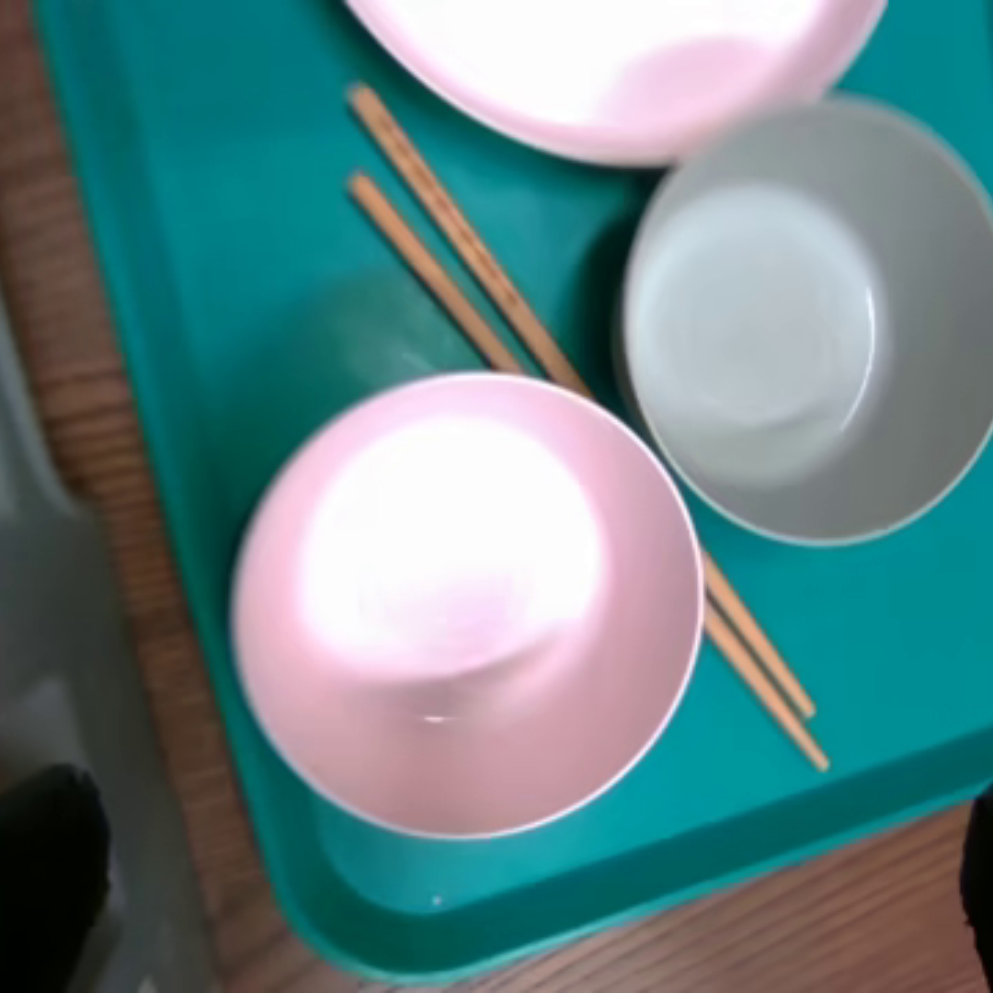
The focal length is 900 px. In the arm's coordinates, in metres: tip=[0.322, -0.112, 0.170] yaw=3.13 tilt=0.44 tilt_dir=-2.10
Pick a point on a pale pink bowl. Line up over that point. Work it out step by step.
Pale pink bowl: at (467, 608)
Going straight down, the gripper lands at: (398, 569)
Gap right in the picture ~ 0.021 m
Gap up in the picture ~ -0.013 m
Picture right, in the arm's axes = (cos(yaw), sin(yaw)) = (cos(3.13), sin(3.13)) = (-1.000, 0.012)
Picture up, in the arm's axes = (-sin(yaw), cos(yaw)) = (-0.012, -1.000)
Move = gap right * picture right + gap up * picture up = 0.021 * (-1.000, 0.012) + (-0.013) * (-0.012, -1.000) = (-0.021, 0.013) m
Target = tip + move = (0.322, -0.112) + (-0.021, 0.013) = (0.301, -0.099) m
Distance to move = sqrt((-0.021)**2 + 0.013**2) = 0.025 m
Already lined up (within 0.02 m)? 0.025 >= 0.02, so no
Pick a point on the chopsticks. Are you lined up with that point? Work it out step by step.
Chopsticks: at (503, 288)
Going straight down, the gripper lands at: (398, 569)
Gap right in the picture ~ 0.031 m
Gap up in the picture ~ 0.083 m
Picture right, in the arm's axes = (cos(yaw), sin(yaw)) = (cos(3.13), sin(3.13)) = (-1.000, 0.012)
Picture up, in the arm's axes = (-sin(yaw), cos(yaw)) = (-0.012, -1.000)
Move = gap right * picture right + gap up * picture up = 0.031 * (-1.000, 0.012) + 0.083 * (-0.012, -1.000) = (-0.032, -0.083) m
Target = tip + move = (0.322, -0.112) + (-0.032, -0.083) = (0.290, -0.195) m
Distance to move = sqrt((-0.032)**2 + (-0.083)**2) = 0.089 m
Lined up (within 0.02 m)? 0.089 >= 0.02, so no
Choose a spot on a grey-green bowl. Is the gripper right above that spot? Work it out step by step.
Grey-green bowl: at (826, 315)
Going straight down, the gripper lands at: (398, 569)
Gap right in the picture ~ 0.134 m
Gap up in the picture ~ 0.079 m
Picture right, in the arm's axes = (cos(yaw), sin(yaw)) = (cos(3.13), sin(3.13)) = (-1.000, 0.012)
Picture up, in the arm's axes = (-sin(yaw), cos(yaw)) = (-0.012, -1.000)
Move = gap right * picture right + gap up * picture up = 0.134 * (-1.000, 0.012) + 0.079 * (-0.012, -1.000) = (-0.135, -0.077) m
Target = tip + move = (0.322, -0.112) + (-0.135, -0.077) = (0.187, -0.189) m
Distance to move = sqrt((-0.135)**2 + (-0.077)**2) = 0.155 m
Lined up (within 0.02 m)? 0.155 >= 0.02, so no
